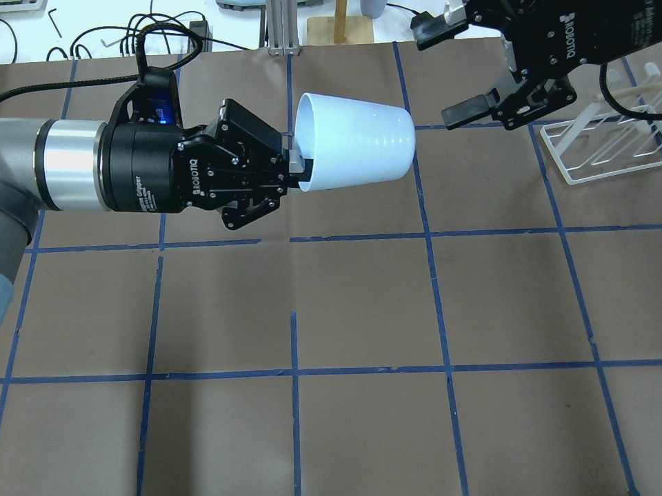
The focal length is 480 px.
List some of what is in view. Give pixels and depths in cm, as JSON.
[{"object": "aluminium frame post", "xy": [283, 15], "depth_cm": 97.3}, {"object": "wooden mug tree stand", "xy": [341, 28], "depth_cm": 114.6}, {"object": "black allen key", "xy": [52, 19], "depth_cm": 127.8}, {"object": "blue cup on desk", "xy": [372, 9], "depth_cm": 117.9}]
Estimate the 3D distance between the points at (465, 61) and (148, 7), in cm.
82.4
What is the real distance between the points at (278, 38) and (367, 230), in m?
0.467
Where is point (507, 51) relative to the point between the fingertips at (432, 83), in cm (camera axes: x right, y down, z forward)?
5.4, -1.9, -1.9
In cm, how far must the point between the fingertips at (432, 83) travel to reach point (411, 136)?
6.3
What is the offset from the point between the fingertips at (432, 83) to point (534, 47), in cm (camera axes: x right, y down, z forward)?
6.6, -1.5, -3.8
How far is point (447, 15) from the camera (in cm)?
35.0
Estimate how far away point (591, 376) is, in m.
0.761
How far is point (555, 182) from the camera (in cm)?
90.4
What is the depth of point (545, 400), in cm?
74.7
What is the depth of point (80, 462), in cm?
74.5
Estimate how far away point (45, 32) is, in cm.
125.2
